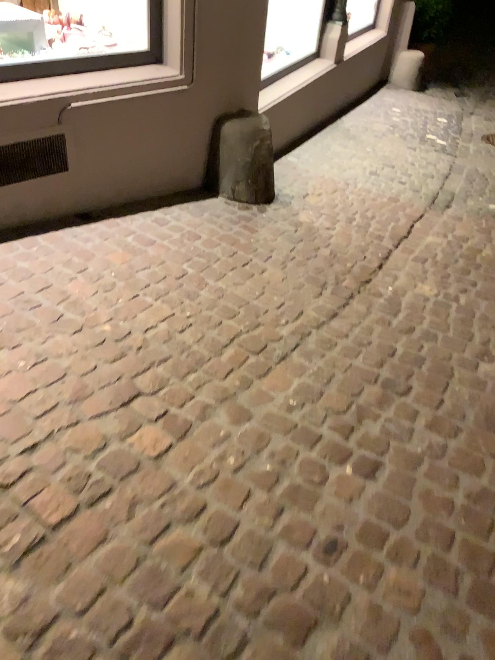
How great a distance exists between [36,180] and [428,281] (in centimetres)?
193

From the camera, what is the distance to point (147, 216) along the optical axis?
9.26 feet

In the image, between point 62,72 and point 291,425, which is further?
point 62,72

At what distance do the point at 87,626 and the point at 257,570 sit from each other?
398 millimetres

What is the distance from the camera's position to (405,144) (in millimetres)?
4840

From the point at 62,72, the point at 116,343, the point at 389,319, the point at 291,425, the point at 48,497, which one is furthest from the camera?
the point at 62,72

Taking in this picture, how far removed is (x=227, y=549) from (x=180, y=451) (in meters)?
0.35

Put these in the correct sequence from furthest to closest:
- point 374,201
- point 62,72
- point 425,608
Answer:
point 374,201, point 62,72, point 425,608

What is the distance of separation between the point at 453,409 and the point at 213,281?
1134mm

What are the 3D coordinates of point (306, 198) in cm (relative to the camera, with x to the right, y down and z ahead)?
(38, -79, 344)

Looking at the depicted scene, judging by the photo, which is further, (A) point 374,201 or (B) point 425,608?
(A) point 374,201

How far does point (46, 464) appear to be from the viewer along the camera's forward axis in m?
1.51

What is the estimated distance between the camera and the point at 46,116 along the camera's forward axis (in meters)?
2.38

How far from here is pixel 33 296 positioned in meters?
2.12

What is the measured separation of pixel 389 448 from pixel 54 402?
105cm

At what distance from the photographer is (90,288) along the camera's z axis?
7.31ft

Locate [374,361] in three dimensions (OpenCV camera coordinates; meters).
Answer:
(0.49, 0.15, 2.09)

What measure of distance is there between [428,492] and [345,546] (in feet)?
1.09

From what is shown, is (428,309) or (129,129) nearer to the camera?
(428,309)

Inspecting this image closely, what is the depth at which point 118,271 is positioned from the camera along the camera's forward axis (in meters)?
2.37

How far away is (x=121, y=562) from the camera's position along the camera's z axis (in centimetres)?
130

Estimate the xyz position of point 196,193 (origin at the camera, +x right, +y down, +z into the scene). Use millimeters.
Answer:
(-293, -751, 3156)

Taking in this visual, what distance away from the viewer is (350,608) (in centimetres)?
125
